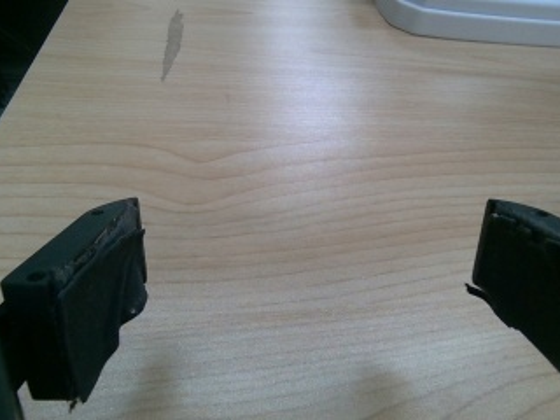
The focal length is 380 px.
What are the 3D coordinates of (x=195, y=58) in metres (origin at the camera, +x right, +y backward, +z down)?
(-0.050, -0.222, -0.089)

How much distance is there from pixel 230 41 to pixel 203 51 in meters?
0.022

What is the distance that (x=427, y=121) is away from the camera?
20.9 centimetres

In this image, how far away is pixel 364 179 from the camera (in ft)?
0.566

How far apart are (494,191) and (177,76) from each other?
17.2 centimetres

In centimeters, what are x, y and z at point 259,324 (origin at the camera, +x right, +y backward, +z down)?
(-0.6, -12.0, 3.6)

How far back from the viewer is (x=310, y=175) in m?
0.169

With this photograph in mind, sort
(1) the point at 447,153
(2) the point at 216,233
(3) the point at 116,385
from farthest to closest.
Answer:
1. (1) the point at 447,153
2. (2) the point at 216,233
3. (3) the point at 116,385

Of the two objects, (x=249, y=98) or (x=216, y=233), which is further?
(x=249, y=98)

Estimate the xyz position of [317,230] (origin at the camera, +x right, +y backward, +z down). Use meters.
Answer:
(0.015, -0.150, 0.008)

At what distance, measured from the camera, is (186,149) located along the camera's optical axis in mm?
170

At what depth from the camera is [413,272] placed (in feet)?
0.467

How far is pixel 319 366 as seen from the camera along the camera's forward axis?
11.4 cm

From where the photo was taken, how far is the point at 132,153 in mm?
164

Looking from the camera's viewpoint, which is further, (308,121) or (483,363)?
(308,121)

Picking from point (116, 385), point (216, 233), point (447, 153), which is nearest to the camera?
point (116, 385)

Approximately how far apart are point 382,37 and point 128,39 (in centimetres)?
17.2

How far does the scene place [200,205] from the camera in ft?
0.490

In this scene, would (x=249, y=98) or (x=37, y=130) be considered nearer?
(x=37, y=130)

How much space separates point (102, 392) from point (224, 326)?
0.038 m

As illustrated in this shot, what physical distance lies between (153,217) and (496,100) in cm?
21.3

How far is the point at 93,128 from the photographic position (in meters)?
0.171

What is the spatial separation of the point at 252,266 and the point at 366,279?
0.041 m
